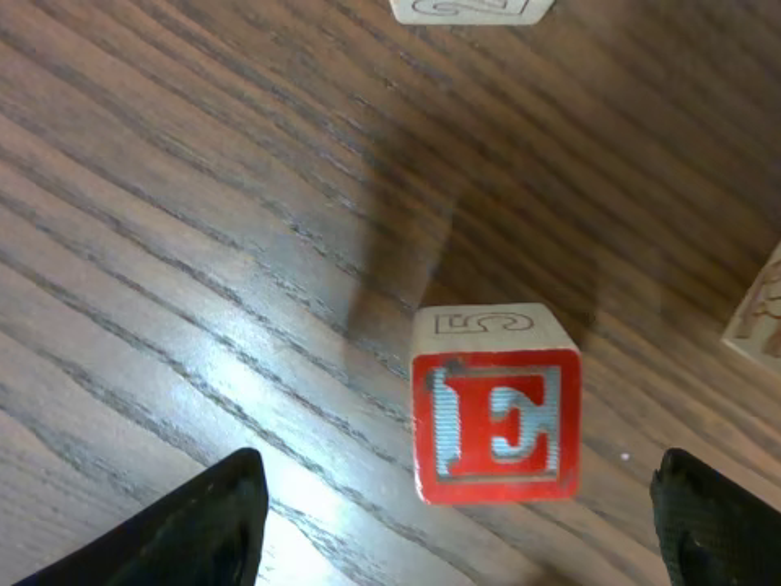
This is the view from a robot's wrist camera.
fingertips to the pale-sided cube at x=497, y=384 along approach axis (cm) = 0.5
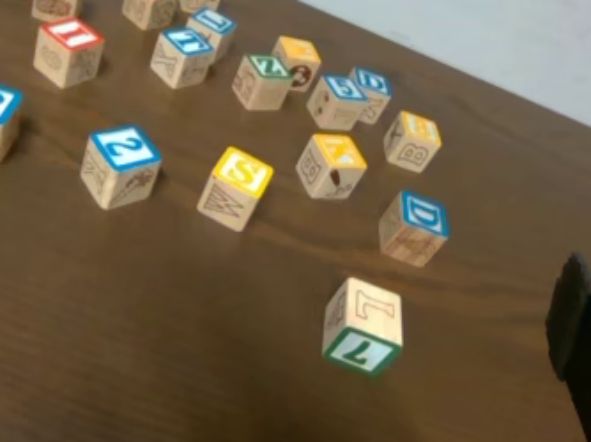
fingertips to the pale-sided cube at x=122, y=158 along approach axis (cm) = 19.4
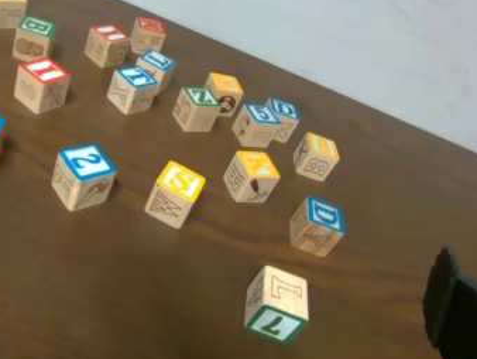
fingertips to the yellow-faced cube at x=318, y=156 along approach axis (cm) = 31.5
